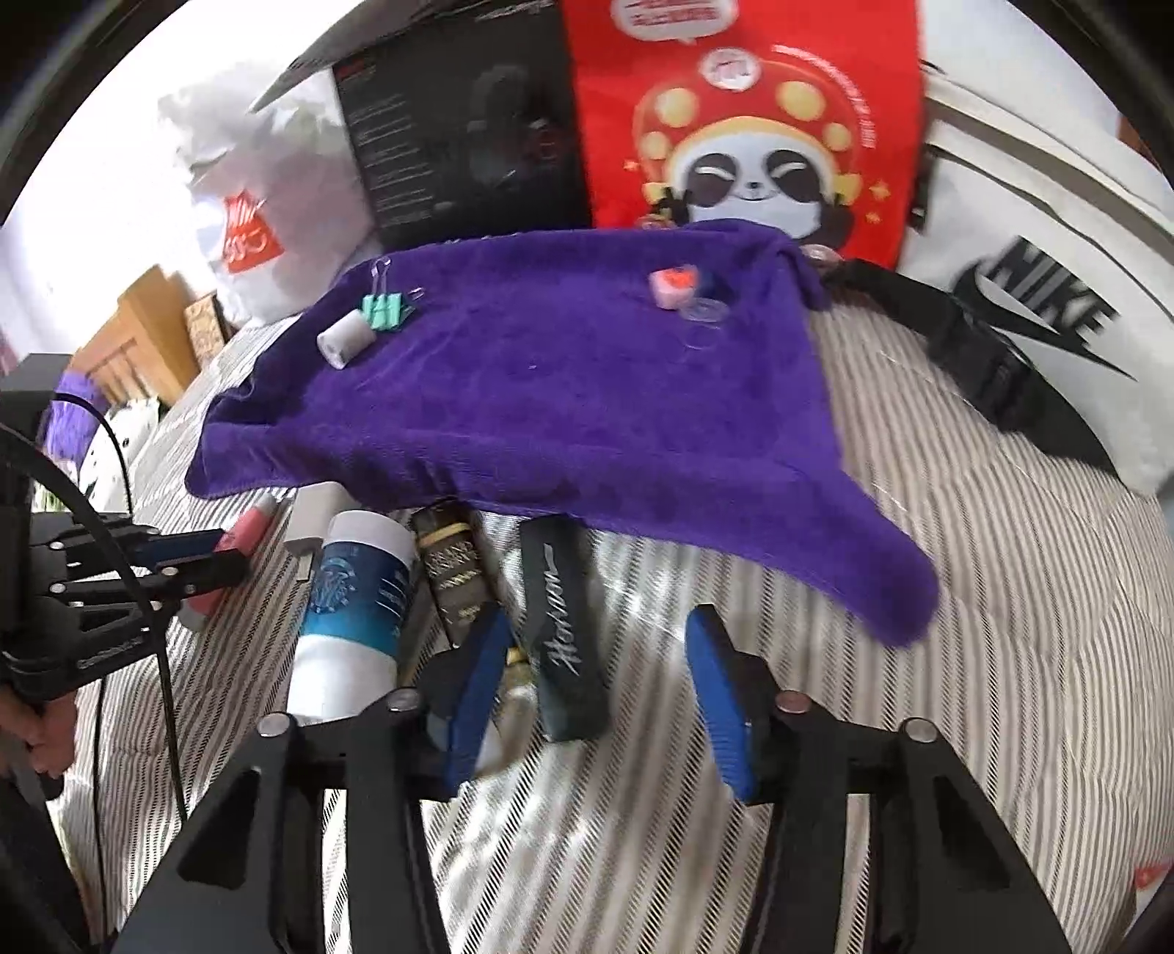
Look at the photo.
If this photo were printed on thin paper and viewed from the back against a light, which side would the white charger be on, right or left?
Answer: Right
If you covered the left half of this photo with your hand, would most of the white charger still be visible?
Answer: No
